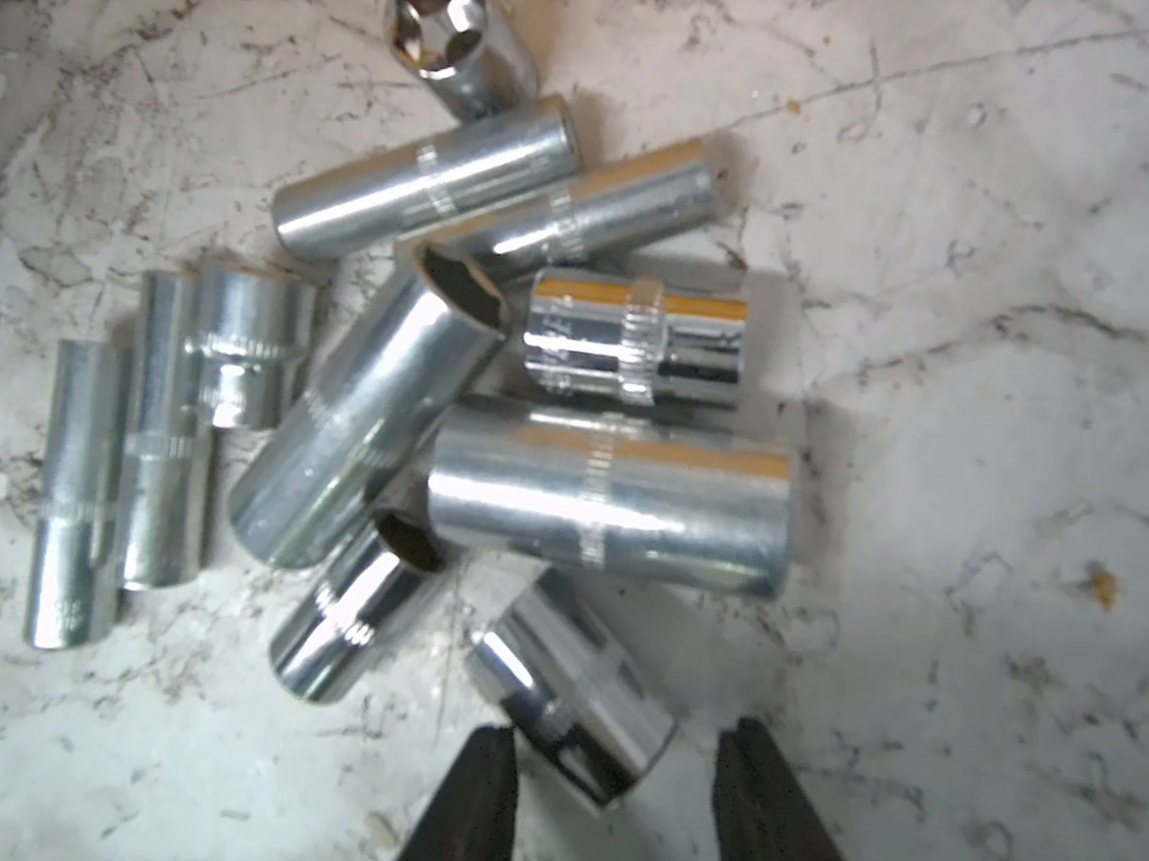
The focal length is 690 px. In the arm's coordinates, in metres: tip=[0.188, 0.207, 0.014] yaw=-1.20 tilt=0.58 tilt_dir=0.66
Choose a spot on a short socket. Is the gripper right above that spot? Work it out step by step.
Short socket: at (575, 710)
Going straight down, the gripper lands at: (620, 774)
Gap right in the image ≈ -0.006 m
Gap up in the image ≈ 0.009 m
Image right, in the arm's axes = (cos(yaw), sin(yaw)) = (cos(-1.20), sin(-1.20)) = (0.362, -0.932)
Image up, in the arm's axes = (-sin(yaw), cos(yaw)) = (0.932, 0.362)
Move = gap right · image right + gap up · image up = -0.006 · (0.362, -0.932) + 0.009 · (0.932, 0.362) = (0.006, 0.009) m
Goal = tip + move = (0.188, 0.207) + (0.006, 0.009) = (0.194, 0.216) m
Length of the move = √(0.006² + 0.009²) = 0.011 m
Lined up (within 0.02 m)? 0.011 < 0.02, so yes
